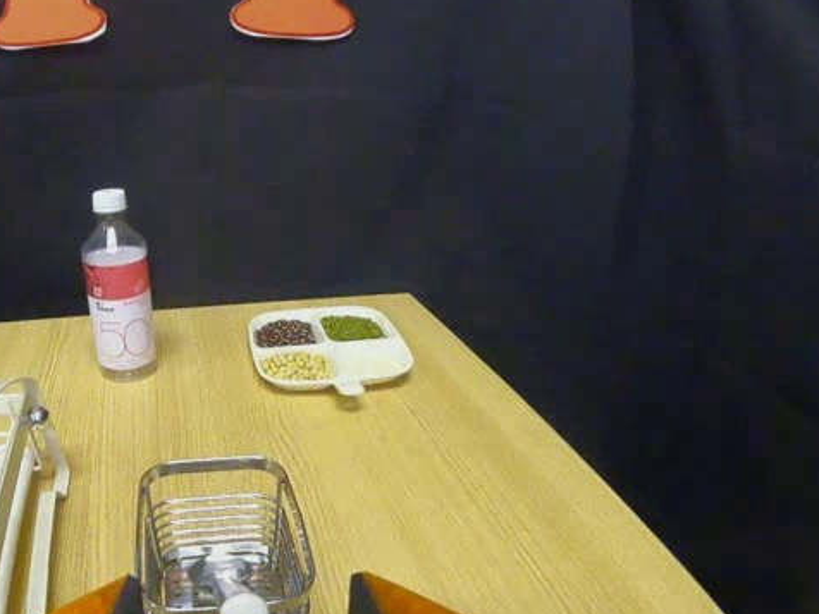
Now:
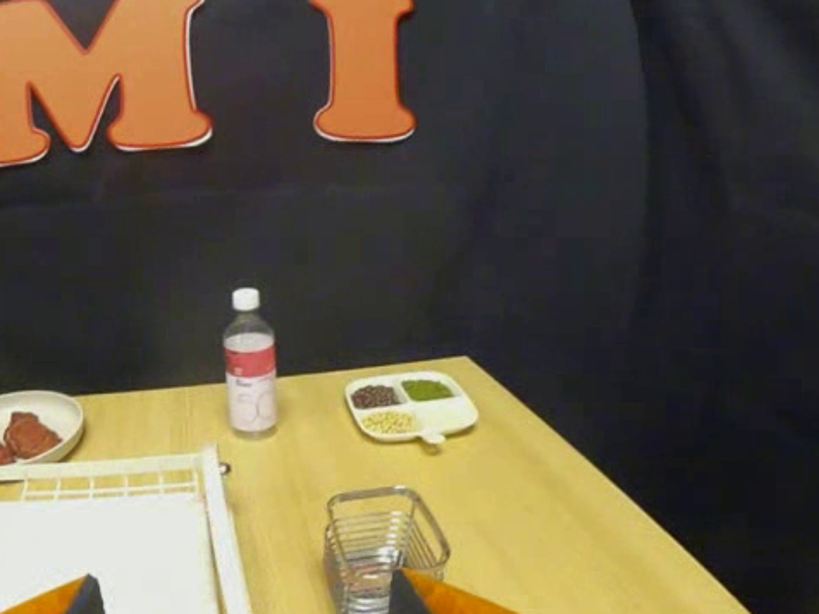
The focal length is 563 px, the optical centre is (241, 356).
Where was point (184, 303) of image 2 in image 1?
[73, 222]
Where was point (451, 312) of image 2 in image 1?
[394, 240]
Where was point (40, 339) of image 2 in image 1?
out of view
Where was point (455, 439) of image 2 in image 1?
[379, 391]
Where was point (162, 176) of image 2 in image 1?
[51, 80]
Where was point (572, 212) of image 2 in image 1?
[540, 134]
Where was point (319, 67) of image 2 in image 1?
out of view
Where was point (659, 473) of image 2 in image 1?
[632, 446]
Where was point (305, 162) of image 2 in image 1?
[219, 63]
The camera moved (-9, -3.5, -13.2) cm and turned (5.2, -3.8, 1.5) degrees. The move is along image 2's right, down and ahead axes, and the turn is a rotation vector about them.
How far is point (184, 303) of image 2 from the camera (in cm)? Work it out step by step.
In image 1: (73, 222)
Lens distortion: too large to triangulate
Depth by eye ≈ 82.7 cm
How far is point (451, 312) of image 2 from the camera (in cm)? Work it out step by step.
In image 1: (394, 240)
Lens distortion: too large to triangulate
Depth by eye ≈ 86.1 cm
